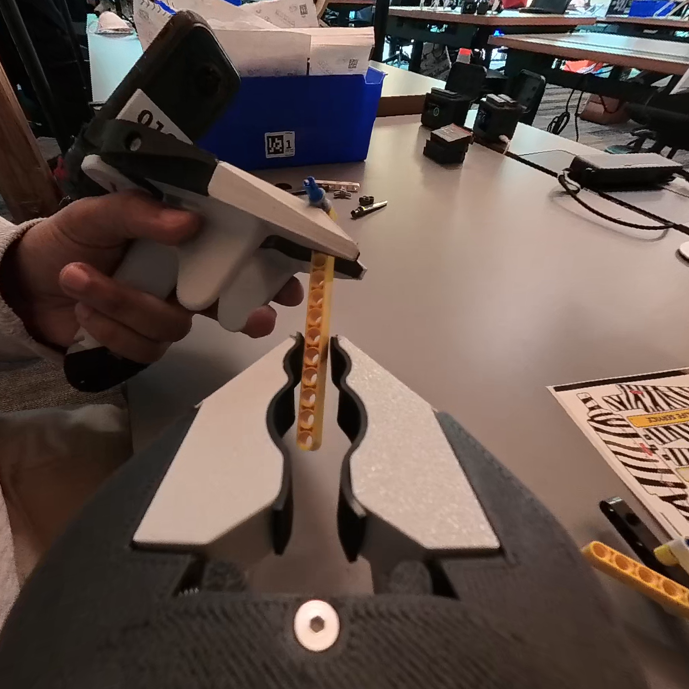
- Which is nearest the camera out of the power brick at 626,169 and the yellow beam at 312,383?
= yellow beam
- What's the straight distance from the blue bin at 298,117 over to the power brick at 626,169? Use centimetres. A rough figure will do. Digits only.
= 44
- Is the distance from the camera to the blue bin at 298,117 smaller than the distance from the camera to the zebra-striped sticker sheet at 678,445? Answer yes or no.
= No
